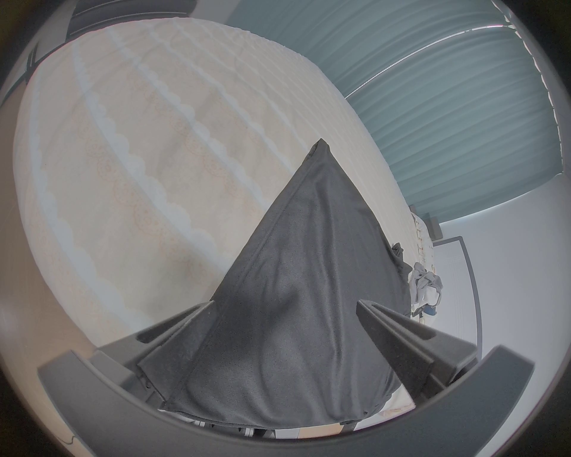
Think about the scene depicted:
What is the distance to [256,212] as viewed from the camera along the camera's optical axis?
0.513 ft

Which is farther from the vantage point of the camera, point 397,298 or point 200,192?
point 397,298

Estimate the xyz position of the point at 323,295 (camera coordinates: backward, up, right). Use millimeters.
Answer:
(-172, -78, 46)

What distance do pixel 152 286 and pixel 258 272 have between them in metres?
0.085

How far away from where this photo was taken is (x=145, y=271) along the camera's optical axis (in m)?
0.083

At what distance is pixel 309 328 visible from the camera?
0.146 meters

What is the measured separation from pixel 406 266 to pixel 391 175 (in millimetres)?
815

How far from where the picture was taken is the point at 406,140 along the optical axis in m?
1.070

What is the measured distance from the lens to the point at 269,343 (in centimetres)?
11.9

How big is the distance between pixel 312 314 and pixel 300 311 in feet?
0.061

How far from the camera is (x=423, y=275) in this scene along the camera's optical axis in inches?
21.14

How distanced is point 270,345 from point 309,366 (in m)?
0.063

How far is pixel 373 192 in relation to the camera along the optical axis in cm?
44.3

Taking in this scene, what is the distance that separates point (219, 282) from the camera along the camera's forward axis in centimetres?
11.6

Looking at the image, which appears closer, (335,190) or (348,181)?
(335,190)

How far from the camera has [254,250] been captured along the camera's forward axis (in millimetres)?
139

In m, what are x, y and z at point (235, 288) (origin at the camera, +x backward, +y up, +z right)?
(-0.117, -0.048, -0.039)

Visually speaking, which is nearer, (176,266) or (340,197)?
(176,266)

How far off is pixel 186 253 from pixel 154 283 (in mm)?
33

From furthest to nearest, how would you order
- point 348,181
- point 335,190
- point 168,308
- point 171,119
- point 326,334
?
point 348,181 → point 335,190 → point 326,334 → point 171,119 → point 168,308

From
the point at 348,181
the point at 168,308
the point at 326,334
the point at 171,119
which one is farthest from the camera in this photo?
the point at 348,181

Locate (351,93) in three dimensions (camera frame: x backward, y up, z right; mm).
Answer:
(-1002, 1171, 578)

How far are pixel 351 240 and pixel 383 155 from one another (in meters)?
1.527
